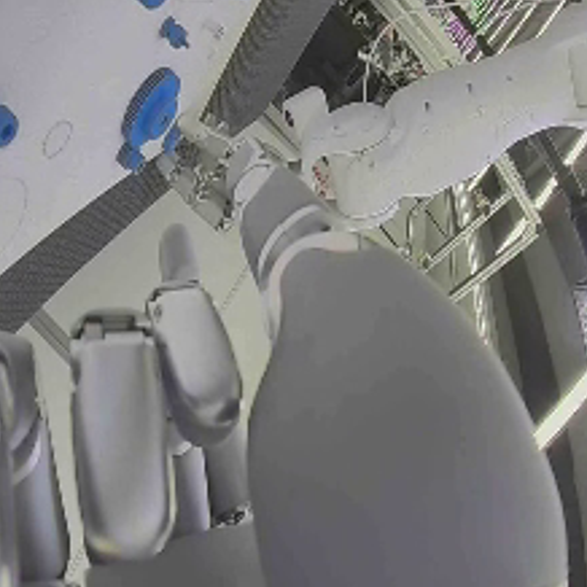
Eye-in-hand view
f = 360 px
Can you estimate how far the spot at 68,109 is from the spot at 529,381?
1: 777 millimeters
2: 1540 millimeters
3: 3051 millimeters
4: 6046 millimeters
3: 3051 millimeters
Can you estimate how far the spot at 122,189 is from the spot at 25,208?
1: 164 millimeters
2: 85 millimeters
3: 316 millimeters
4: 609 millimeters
1: 164 millimeters
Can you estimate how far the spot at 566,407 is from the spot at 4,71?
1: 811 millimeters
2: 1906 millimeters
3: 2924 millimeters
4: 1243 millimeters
2: 1906 millimeters
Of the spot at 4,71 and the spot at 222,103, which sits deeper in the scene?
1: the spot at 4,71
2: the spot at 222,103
2: the spot at 222,103
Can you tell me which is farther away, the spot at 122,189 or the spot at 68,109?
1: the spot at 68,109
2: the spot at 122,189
2: the spot at 122,189
